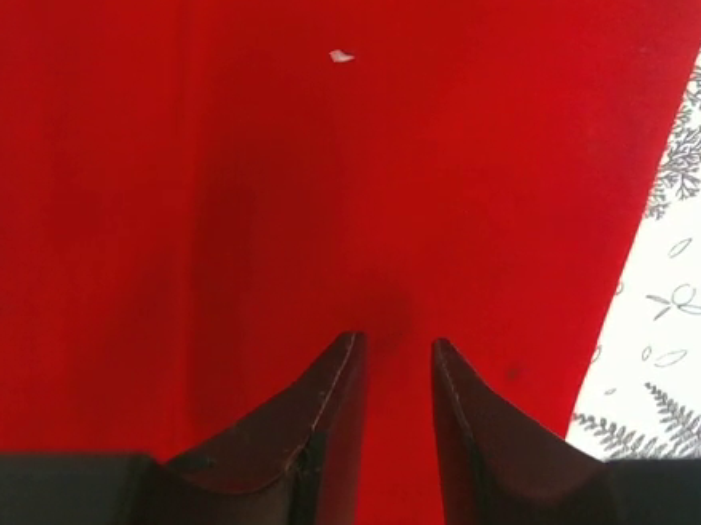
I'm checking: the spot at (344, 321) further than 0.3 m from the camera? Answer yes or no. no
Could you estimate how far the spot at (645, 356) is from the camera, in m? The camera is separated from the spot at (645, 356) by 0.177 m.
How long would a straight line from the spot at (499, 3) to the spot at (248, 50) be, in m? A straight line from the spot at (499, 3) to the spot at (248, 50) would be 0.056 m long.
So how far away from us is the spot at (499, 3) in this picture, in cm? The depth of the spot at (499, 3) is 13.7 cm.
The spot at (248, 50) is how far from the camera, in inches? From where the picture was taken, the spot at (248, 50) is about 5.5 in away.
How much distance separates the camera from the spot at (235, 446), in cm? The spot at (235, 446) has a depth from the camera of 8.2 cm.
